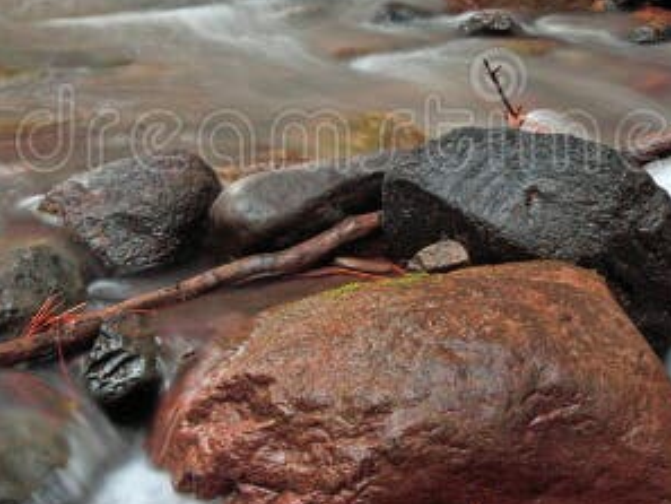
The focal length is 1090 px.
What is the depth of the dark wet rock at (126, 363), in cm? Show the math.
Edge pixels: (121, 317), (121, 425)
Real span ≈ 31.1 cm
Span in pixels = 425 − 317 = 108 px
Distance = focal length × real span ÷ span in pixels = 1090 × 31.1 ÷ 108 = 313.9 cm
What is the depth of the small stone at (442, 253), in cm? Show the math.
Edge pixels: (407, 266), (466, 248)
Real span ≈ 19.7 cm
Span in pixels = √((466 − 407)² + (266 − 248)²) = 62 px
Distance = focal length × real span ÷ span in pixels = 1090 × 19.7 ÷ 62 = 346.3 cm
